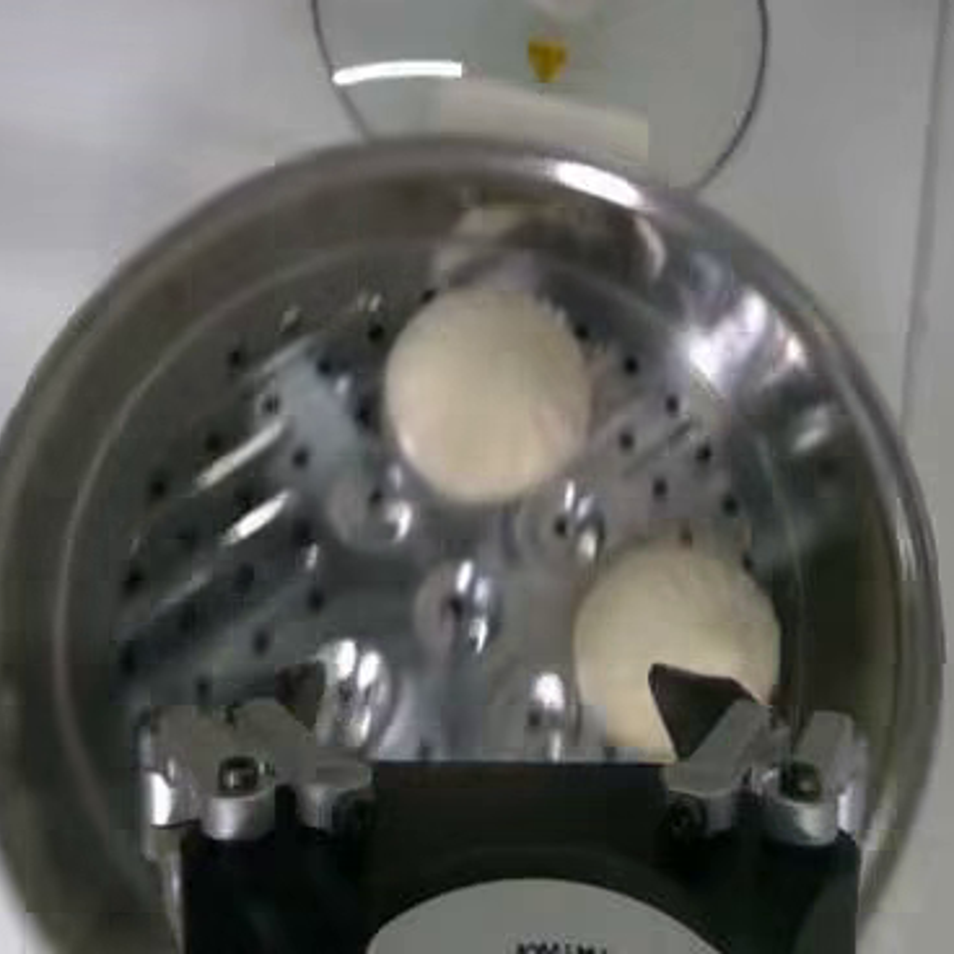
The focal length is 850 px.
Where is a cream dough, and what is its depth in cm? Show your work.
Pixel: (488, 382)
Edges: (414, 319), (560, 466)
Span in the image = √((560 - 414)² + (466 - 319)²) = 207 px
Actual span ≈ 7.5 cm
Depth = focal length × actual span / span in the image = 850 × 7.5 / 207 = 30.8 cm
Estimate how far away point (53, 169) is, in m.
0.47
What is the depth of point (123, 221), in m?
0.47
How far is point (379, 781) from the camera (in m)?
0.16
